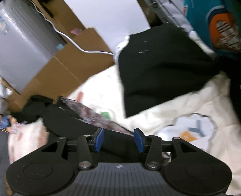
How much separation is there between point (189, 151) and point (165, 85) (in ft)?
0.647

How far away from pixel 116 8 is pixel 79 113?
0.406 meters

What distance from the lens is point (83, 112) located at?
36.1cm

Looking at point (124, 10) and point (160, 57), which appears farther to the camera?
point (124, 10)

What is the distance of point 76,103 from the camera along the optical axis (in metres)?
0.397

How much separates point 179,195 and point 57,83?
67.4 cm

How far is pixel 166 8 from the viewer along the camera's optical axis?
333 mm

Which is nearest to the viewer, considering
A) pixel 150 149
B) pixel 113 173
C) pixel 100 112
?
pixel 113 173

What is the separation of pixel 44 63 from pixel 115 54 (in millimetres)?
430

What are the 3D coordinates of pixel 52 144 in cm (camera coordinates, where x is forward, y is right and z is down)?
(7.3, -5.2, 3.4)

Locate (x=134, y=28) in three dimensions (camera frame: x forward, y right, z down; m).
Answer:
(0.412, 0.055, -0.277)

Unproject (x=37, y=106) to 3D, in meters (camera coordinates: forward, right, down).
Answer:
(0.604, -0.523, 0.042)

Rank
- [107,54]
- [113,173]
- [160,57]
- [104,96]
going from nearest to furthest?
1. [113,173]
2. [160,57]
3. [104,96]
4. [107,54]

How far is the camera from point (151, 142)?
0.272 ft

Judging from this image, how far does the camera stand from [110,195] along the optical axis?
0.035 metres

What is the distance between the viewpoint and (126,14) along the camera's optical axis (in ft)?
1.198

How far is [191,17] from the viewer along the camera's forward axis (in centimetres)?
21.8

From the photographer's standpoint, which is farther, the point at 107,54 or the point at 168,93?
the point at 107,54

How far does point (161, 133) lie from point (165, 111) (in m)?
0.050

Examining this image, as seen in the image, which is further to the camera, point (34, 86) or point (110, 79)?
point (34, 86)

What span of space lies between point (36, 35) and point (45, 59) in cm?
18.1

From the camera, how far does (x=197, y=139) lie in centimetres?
18.0

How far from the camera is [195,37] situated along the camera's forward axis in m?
0.339
